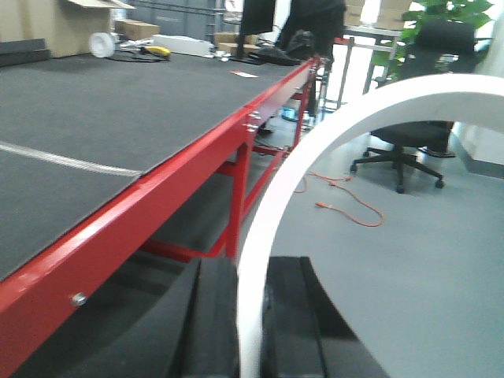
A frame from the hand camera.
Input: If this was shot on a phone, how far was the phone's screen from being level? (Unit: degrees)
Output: 64°
